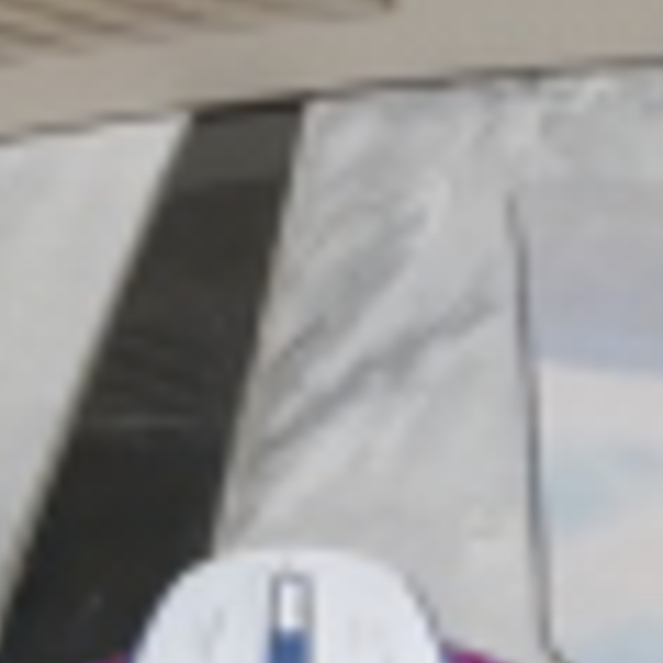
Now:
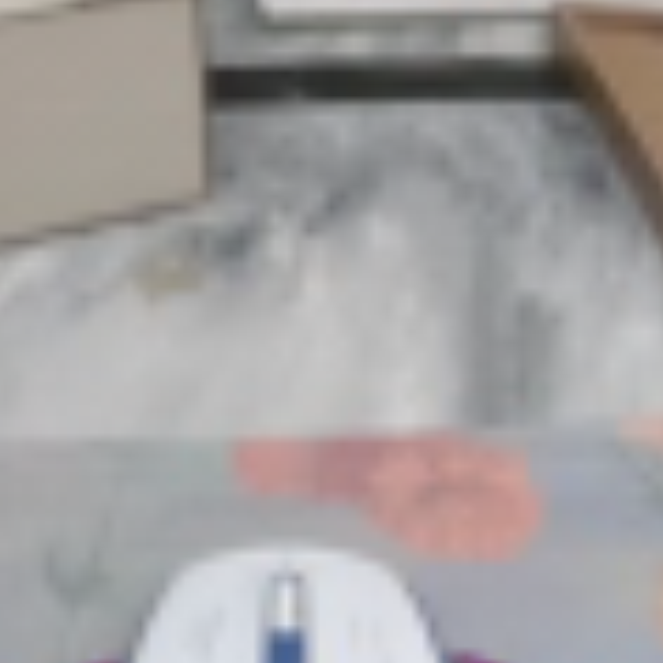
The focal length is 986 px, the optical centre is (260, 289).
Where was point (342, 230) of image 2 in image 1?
out of view
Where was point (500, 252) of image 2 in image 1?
out of view
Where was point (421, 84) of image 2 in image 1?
out of view
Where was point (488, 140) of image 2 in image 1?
out of view
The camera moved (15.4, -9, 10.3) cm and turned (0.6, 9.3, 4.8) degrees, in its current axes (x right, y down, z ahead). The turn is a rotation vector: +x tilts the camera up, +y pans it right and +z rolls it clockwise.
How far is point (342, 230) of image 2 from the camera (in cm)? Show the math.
Same point in image 1: out of view, so can't triangulate
Estimated depth ≈ 35.3 cm
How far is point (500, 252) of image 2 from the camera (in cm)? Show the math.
Same point in image 1: out of view, so can't triangulate
Estimated depth ≈ 34.1 cm
